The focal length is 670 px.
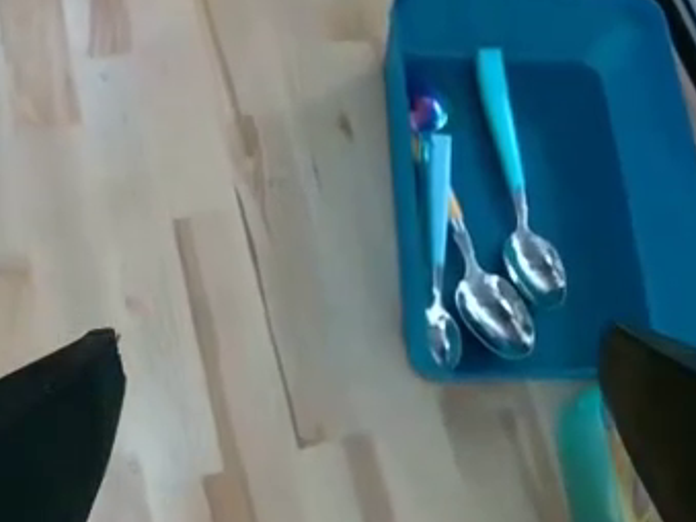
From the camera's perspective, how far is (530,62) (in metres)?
0.501

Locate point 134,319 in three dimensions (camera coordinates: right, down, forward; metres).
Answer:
(-0.127, 0.035, 0.395)

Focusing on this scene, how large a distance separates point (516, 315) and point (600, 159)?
15.0 cm

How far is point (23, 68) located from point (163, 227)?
0.149 m

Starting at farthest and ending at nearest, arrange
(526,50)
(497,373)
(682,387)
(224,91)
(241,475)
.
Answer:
(526,50) → (224,91) → (497,373) → (241,475) → (682,387)

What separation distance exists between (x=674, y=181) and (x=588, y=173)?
6.0 cm

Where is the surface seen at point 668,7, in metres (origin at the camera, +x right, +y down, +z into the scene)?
(0.250, -0.198, 0.529)

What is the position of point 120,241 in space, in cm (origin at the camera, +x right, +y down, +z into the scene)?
(-14.1, -1.2, 40.9)

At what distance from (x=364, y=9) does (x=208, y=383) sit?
29.4 cm

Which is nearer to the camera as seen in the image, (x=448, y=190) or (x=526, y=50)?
(x=448, y=190)

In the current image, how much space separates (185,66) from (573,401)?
1.103ft

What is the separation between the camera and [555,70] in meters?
0.503

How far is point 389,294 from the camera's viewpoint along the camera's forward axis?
1.398ft

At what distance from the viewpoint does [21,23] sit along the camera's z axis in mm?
447

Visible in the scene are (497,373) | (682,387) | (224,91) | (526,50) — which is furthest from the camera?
(526,50)

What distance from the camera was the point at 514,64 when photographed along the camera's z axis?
1.635 ft

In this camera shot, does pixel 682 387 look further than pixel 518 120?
No

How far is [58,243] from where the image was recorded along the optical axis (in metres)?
0.402

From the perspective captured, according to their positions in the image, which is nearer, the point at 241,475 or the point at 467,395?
the point at 241,475

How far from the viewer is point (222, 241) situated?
42.0 centimetres

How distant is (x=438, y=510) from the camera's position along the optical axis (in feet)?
1.275

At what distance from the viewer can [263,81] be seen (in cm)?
46.3

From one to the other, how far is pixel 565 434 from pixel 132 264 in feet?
0.909
